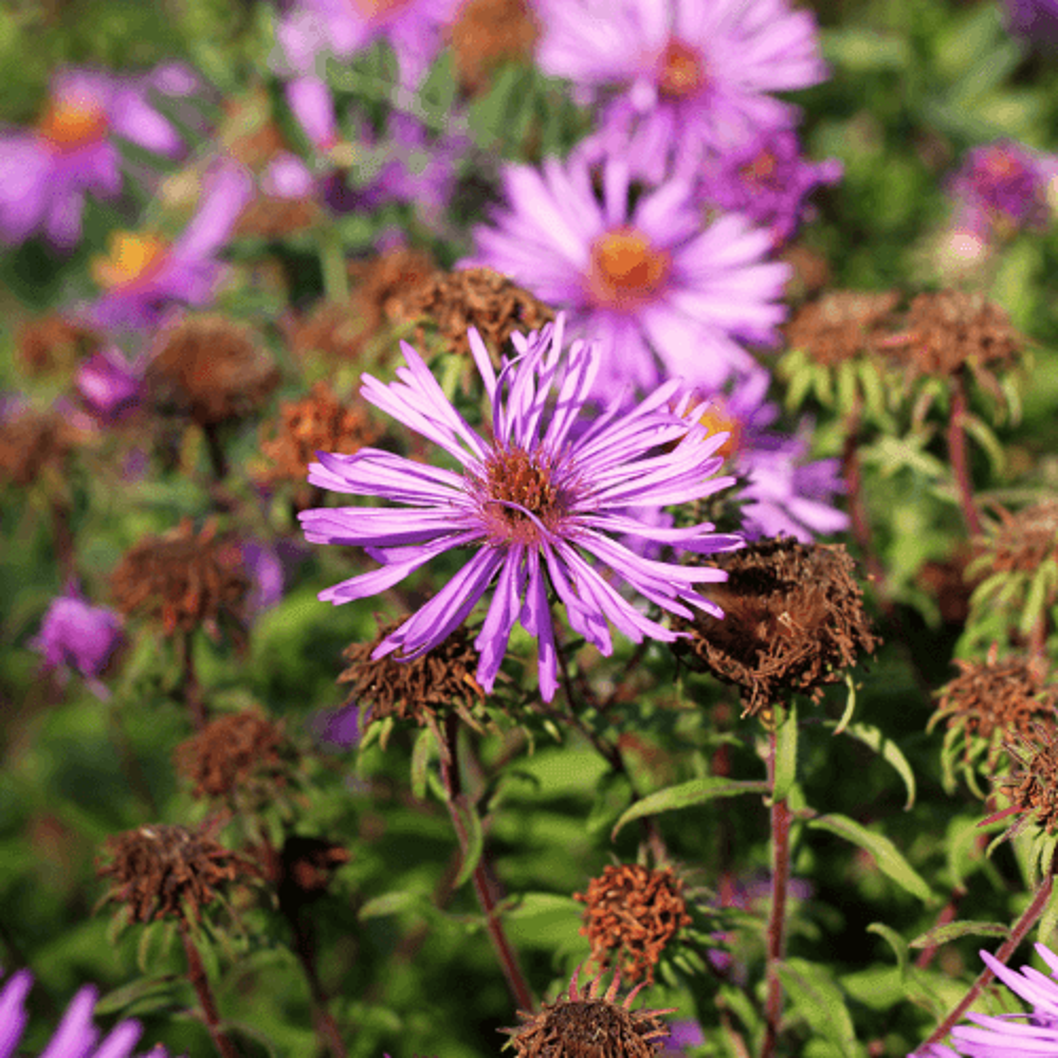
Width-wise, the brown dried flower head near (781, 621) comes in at 0.6 inches.
